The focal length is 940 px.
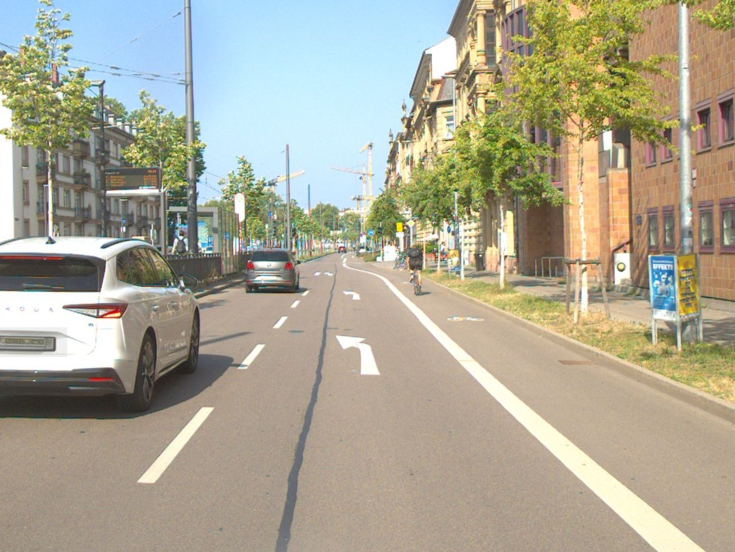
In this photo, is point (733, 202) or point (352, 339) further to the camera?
point (733, 202)

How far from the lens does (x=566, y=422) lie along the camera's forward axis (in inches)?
344

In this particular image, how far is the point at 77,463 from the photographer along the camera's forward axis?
6.83 meters

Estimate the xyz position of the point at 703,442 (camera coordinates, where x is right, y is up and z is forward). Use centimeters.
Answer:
(272, -129, 784)

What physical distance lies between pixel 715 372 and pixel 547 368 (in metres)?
2.24

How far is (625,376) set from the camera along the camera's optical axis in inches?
471

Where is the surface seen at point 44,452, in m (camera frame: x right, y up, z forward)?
(-2.48, -1.29, 7.18)

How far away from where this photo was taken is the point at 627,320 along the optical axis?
57.1 ft

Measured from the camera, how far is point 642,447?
7588 millimetres

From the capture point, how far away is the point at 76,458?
704cm

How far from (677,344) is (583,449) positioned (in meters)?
6.49

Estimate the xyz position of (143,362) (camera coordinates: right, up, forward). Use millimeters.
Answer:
(-2086, -763, 8744)

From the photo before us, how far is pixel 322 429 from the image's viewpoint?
8.12 metres

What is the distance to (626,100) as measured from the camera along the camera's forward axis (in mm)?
17405

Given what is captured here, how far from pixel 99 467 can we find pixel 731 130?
16.0 m

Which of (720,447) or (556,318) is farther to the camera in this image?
(556,318)

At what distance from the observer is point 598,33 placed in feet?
59.7

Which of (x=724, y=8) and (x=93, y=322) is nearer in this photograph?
(x=93, y=322)

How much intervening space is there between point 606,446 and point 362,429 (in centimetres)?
203

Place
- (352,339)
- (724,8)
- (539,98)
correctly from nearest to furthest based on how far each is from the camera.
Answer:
(724,8), (352,339), (539,98)

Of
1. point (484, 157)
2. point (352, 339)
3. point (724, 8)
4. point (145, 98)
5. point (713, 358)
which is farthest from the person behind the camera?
point (145, 98)

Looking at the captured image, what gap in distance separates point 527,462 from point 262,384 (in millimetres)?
4502

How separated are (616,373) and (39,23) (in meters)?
12.4
